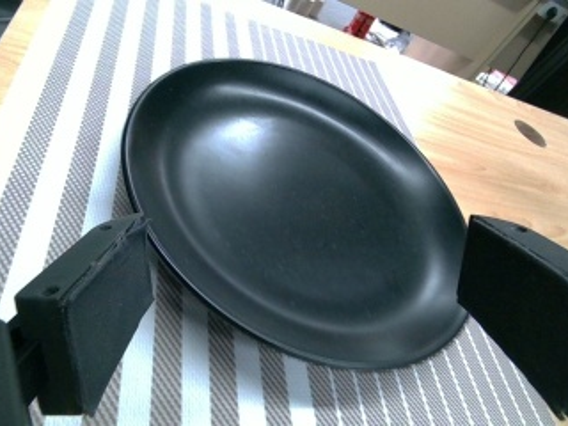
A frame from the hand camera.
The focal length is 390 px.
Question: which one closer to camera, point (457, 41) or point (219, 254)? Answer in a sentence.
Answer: Point (219, 254) is nearer the lens.

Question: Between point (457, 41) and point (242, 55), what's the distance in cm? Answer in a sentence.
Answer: I get 175.6 cm.

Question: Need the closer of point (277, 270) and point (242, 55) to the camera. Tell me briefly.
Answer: Should be point (277, 270).

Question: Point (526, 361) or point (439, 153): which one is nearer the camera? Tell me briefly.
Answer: Closer: point (526, 361)

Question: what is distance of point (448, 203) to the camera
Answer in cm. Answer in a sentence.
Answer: The camera is 25.6 cm from point (448, 203).

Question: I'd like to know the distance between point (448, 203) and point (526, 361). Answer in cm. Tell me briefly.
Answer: About 19.0 cm.

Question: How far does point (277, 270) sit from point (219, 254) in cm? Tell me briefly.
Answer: roughly 3.1 cm

